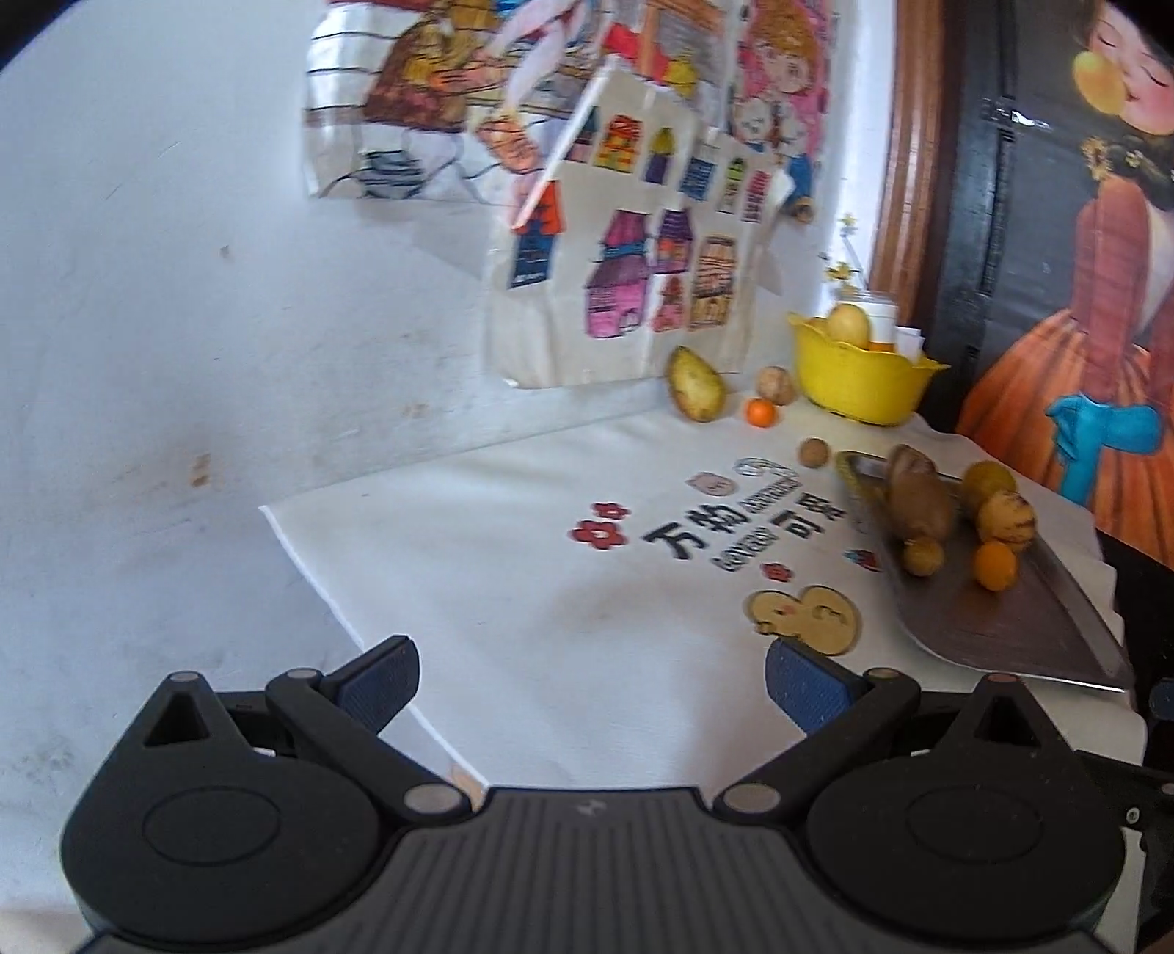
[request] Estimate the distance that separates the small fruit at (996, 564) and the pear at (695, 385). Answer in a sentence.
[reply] The distance of the small fruit at (996, 564) from the pear at (695, 385) is about 309 millimeters.
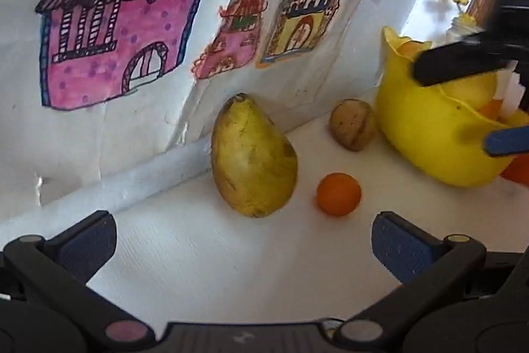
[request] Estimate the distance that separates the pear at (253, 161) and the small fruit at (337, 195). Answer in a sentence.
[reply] The distance of the pear at (253, 161) from the small fruit at (337, 195) is about 83 millimeters.
